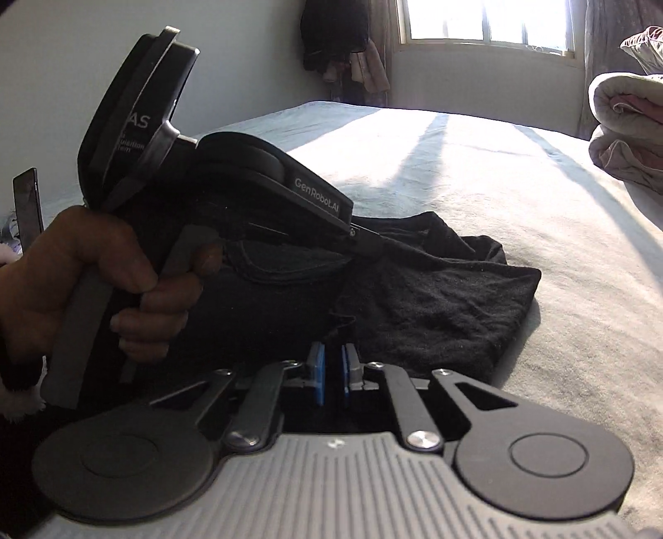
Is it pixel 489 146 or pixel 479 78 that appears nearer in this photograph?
pixel 489 146

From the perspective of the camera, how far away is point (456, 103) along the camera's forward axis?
194.5 cm

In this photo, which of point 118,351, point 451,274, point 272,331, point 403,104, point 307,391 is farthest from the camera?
point 403,104

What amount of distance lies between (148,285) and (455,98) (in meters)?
2.474

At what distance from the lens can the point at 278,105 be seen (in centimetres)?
208.9

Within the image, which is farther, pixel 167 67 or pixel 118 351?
pixel 118 351

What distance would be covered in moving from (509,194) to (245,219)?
361mm

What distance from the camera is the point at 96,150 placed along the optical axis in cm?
8.5

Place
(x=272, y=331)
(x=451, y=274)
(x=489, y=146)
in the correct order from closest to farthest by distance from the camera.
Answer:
(x=272, y=331), (x=451, y=274), (x=489, y=146)

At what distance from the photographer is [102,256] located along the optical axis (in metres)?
0.105

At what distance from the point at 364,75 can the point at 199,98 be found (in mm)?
1272

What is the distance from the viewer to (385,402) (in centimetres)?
7.6

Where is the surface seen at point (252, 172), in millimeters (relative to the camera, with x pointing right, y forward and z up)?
(-31, 111, 40)

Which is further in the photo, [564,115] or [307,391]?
[564,115]

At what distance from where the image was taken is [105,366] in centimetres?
12.0

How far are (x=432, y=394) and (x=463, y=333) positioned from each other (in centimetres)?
9.5

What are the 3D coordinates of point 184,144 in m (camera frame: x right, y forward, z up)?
(-0.063, 0.111, 0.055)

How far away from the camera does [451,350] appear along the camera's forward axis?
0.489 feet

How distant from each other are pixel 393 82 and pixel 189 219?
2.617 meters

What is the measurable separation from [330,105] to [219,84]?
83.4cm

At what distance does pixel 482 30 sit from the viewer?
154.7 cm

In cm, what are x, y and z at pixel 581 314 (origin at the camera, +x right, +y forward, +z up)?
(18.4, 17.1, -2.9)

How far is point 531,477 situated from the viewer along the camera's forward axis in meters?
0.037
